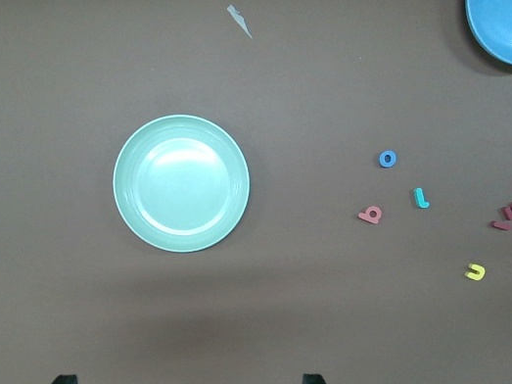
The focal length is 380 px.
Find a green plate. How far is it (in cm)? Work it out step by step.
Pixel: (180, 181)
Endpoints: (181, 115), (181, 251)
Apparent size = 251 - 115 = 136 px
Physical size ~ 19.8 cm
Distance from the camera = focal length * physical size / apparent size = 380 * 19.8 / 136 = 55.3 cm
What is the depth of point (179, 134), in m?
0.559
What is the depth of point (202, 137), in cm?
55.8
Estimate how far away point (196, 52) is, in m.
0.550
